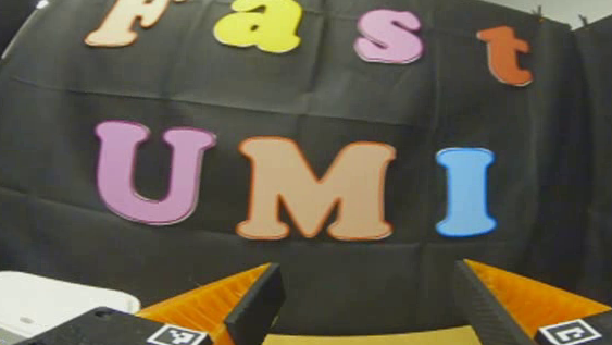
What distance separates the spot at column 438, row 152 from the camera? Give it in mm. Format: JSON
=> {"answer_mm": 758}
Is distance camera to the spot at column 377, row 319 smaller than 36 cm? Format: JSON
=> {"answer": false}
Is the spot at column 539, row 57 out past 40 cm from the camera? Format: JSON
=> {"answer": true}
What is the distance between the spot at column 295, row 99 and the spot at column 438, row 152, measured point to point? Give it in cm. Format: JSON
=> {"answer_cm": 36.9}
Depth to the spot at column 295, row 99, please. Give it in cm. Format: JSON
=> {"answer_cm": 79.3}
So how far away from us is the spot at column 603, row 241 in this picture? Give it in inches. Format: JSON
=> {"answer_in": 25.0}
